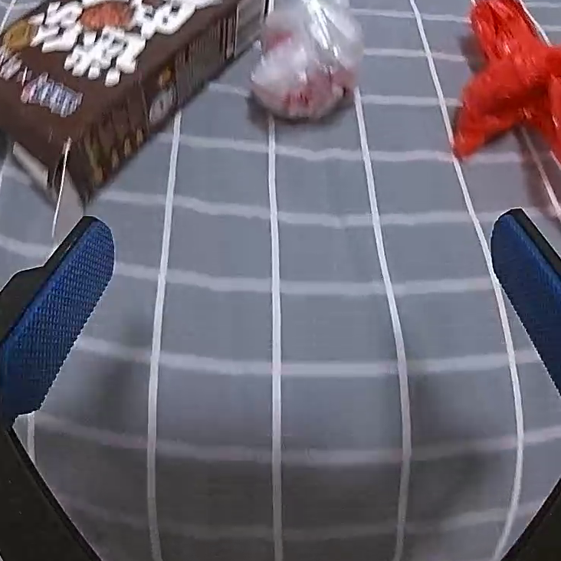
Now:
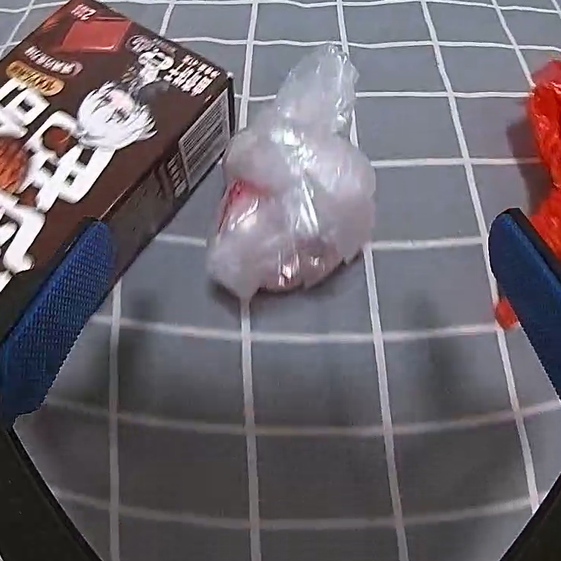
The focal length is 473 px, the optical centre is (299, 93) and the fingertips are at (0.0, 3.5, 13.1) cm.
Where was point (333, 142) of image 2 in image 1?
[339, 9]
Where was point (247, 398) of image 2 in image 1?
[271, 191]
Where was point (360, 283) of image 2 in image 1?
[353, 122]
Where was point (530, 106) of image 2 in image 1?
[473, 17]
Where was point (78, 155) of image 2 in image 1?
[169, 9]
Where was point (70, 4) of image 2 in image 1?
out of view
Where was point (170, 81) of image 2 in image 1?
out of view
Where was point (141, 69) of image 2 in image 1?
out of view
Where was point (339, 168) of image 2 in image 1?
[341, 20]
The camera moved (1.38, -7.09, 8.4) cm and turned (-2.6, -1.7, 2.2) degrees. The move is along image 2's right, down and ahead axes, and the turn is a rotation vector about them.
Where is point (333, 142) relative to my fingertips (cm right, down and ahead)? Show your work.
Match in image 1: (339, 9)
Lens distortion: small
Corrected for the turn = (339, 9) rotated by (2.6, 1.7, -2.2) degrees = (350, -15)
Parallax in y = -15 - 142 = -157 px
Pixels from centre = -15 - 93 = -108 px
Depth = (focal length · move down - pixels from centre · move ahead) / parallax = (473 · (-7.09) - (-108) · 8.4) / (-157) = (-3353.57 - (-907.2)) / (-157) = -2446.37 / (-157) = 15.6 cm
Right of the camera = (x - centre x) · depth / focal length = (333 - 299) · 15.6 / 473 = 1.1 cm
Down from the camera = (y - centre y) · depth / focal length = (142 - 93) · 15.6 / 473 = 1.6 cm
Offset = (right, down, depth) - fingertips = (1.1, 1.6, 15.6) - (0.0, 3.5, 13.1) = (1.1, -1.9, 2.5) cm
Between the fingers? no
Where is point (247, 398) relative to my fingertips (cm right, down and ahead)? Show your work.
Match in image 1: (271, 191)
Lens distortion: too large to triangulate
Depth by eye ≈ 14.0 cm
Right of the camera ≈ -1.8 cm
Down from the camera ≈ 10.7 cm
Offset = (right, down, depth) - fingertips = (-1.8, 10.7, 14.0) - (0.0, 3.5, 13.1) = (-1.8, 7.2, 0.9) cm
Between the fingers? no
